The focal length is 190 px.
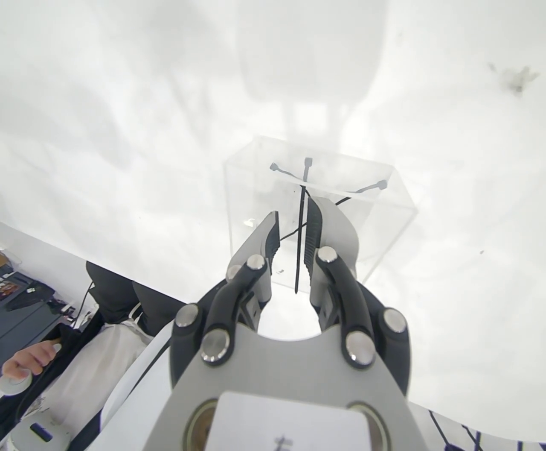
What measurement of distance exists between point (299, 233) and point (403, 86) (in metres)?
0.115

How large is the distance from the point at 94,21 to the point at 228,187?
4.66 inches

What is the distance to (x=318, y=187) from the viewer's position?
13.3cm

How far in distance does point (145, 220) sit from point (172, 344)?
193mm

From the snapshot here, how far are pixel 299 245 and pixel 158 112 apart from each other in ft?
0.470

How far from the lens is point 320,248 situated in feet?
0.277

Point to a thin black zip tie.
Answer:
[299,256]

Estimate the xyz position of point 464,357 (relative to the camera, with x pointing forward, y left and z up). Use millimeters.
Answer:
(216, -200, -168)

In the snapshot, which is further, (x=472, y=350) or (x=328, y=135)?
(x=472, y=350)

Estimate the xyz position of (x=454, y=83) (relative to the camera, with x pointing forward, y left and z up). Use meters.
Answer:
(0.087, -0.075, 0.058)

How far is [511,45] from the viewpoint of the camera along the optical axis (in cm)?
7.5

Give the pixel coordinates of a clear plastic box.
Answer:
(239, 191)

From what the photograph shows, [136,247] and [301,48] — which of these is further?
[136,247]

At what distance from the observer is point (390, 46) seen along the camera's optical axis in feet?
0.278

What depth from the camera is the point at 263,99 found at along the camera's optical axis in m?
0.110

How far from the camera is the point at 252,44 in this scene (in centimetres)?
9.6

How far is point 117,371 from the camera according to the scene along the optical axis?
709mm

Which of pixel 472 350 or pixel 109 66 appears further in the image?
pixel 472 350

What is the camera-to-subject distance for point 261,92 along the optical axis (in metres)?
0.108
